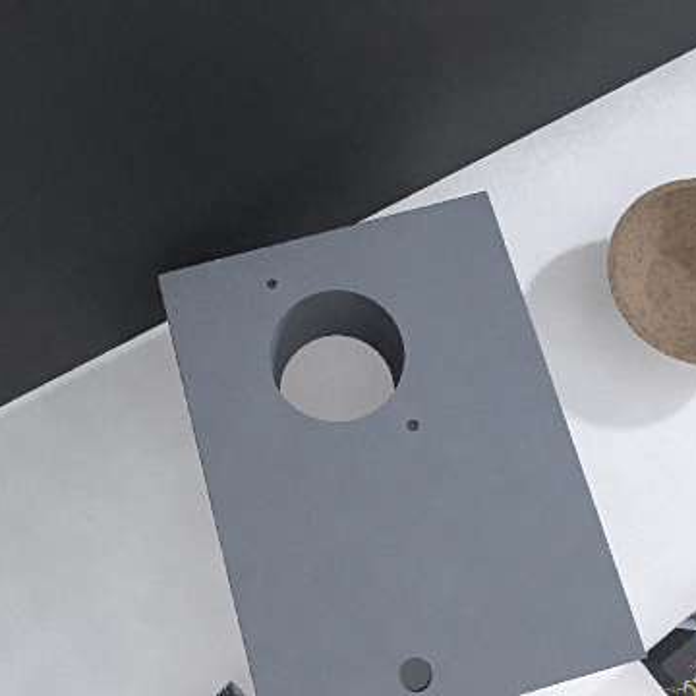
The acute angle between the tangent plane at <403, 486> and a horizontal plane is 0°.
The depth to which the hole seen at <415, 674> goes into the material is 0.7cm.
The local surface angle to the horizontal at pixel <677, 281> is 0°.
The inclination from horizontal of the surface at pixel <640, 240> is 43°.
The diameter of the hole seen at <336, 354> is 5.4cm.
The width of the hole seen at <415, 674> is 1.2cm.
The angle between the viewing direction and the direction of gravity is 15°.
